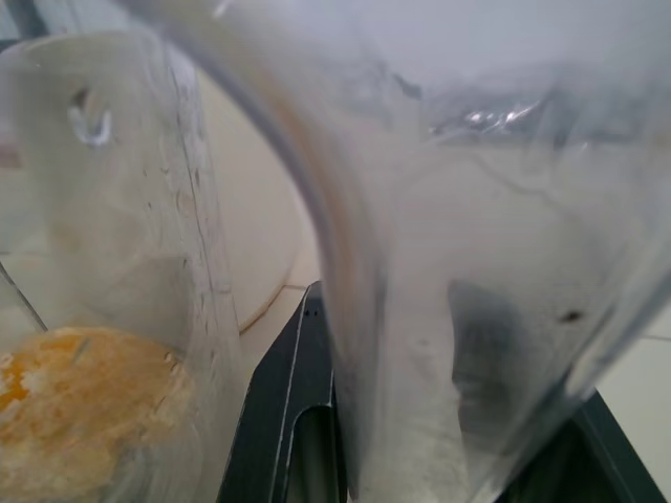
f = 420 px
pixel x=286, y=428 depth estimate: 2.3 in
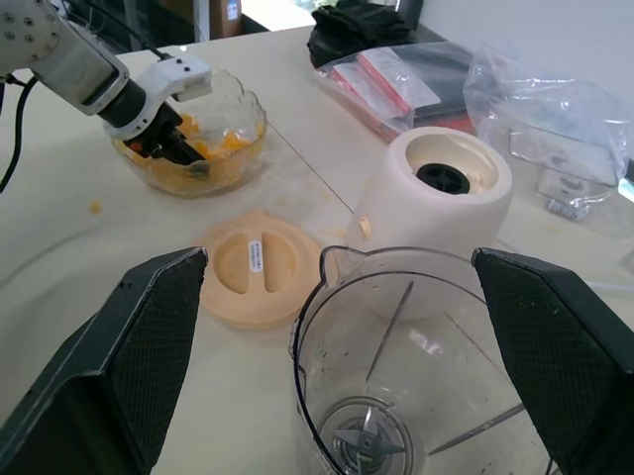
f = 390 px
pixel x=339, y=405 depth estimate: 11.4 in
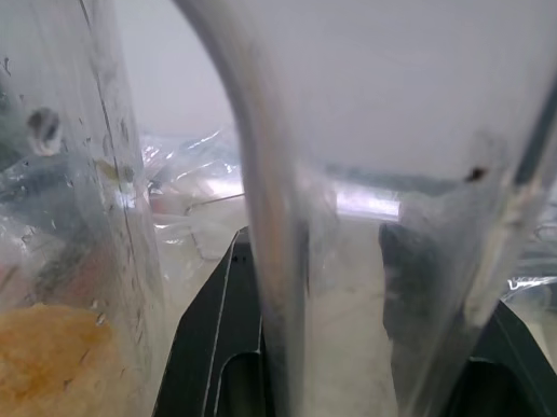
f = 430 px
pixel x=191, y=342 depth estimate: 2.4 in
